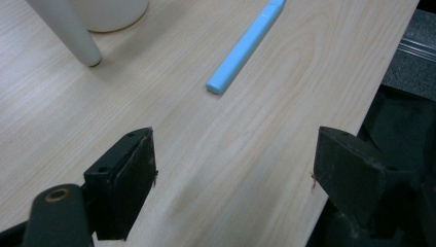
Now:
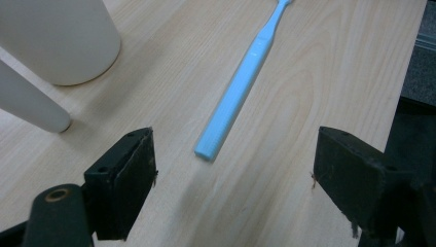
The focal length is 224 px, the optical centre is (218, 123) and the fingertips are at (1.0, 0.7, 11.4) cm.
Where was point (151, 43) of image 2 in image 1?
[175, 5]
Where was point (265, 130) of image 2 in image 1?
[269, 75]
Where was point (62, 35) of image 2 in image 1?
out of view
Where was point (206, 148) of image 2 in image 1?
[216, 82]
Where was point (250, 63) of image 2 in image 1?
[261, 22]
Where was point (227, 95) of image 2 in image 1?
[238, 45]
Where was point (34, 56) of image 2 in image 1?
out of view
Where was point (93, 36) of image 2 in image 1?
out of view
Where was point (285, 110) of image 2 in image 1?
[288, 61]
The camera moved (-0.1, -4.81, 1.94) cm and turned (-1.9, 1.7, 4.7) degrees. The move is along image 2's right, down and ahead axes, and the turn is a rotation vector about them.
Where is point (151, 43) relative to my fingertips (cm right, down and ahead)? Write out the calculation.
Match in image 1: (175, 5)
Lens distortion: small
Corrected for the turn = (175, 5) rotated by (1.9, -1.7, -4.7) degrees = (157, -1)
Disparity in y = -1 - 43 = -44 px
Pixels from centre = -1 - 123 = -124 px
Depth = (focal length × move down - pixels from centre × move ahead) / disparity = (224 × (-4.81) - (-124) × 1.94) / (-44) = (-1077.44 - (-240.56)) / (-44) = -836.88 / (-44) = 19.0 cm
Right of the camera = (x - centre x) × depth / focal length = (151 - 218) × 19.0 / 224 = -5.7 cm
Down from the camera = (y - centre y) × depth / focal length = (43 - 123) × 19.0 / 224 = -6.8 cm
Offset = (right, down, depth) - fingertips = (-5.7, -6.8, 19.0) - (1.0, 0.7, 11.4) = (-6.7, -7.5, 7.6) cm
Between the fingers? no
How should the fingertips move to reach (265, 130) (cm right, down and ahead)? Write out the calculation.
Match in image 1: (269, 75)
Lens distortion: small
Corrected for the turn = (269, 75) rotated by (1.9, -1.7, -4.7) degrees = (258, 64)
Disparity in y = 64 - 130 = -66 px
Pixels from centre = 64 - 123 = -59 px
Depth = (focal length × move down - pixels from centre × move ahead) / disparity = (224 × (-4.81) - (-59) × 1.94) / (-66) = (-1077.44 - (-114.46)) / (-66) = -962.98 / (-66) = 14.6 cm
Right of the camera = (x - centre x) × depth / focal length = (265 - 218) × 14.6 / 224 = 3.1 cm
Down from the camera = (y - centre y) × depth / focal length = (130 - 123) × 14.6 / 224 = 0.5 cm
Offset = (right, down, depth) - fingertips = (3.1, 0.5, 14.6) - (1.0, 0.7, 11.4) = (2.1, -0.2, 3.2) cm
Between the fingers? no
